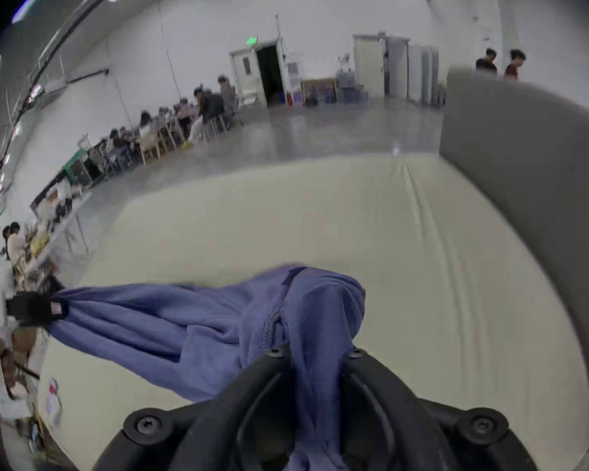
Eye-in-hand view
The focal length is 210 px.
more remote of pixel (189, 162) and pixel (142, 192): pixel (189, 162)
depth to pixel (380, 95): 5.35 meters
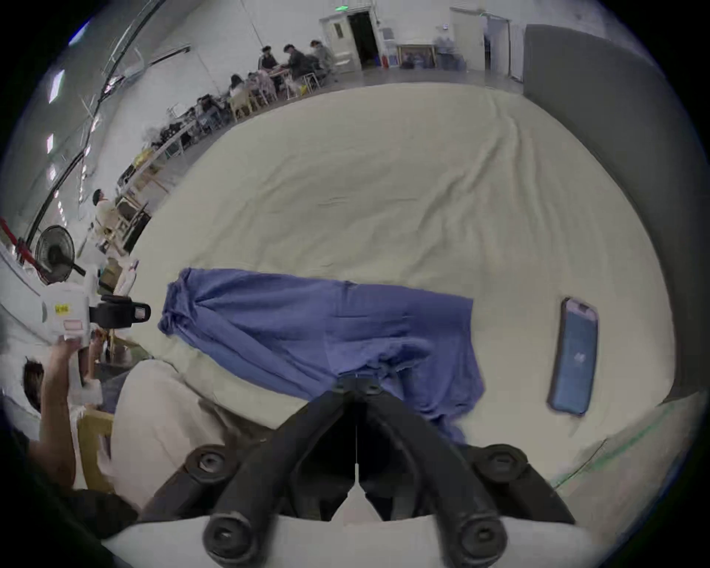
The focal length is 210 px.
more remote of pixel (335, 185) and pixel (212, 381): pixel (335, 185)
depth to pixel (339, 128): 0.54 meters
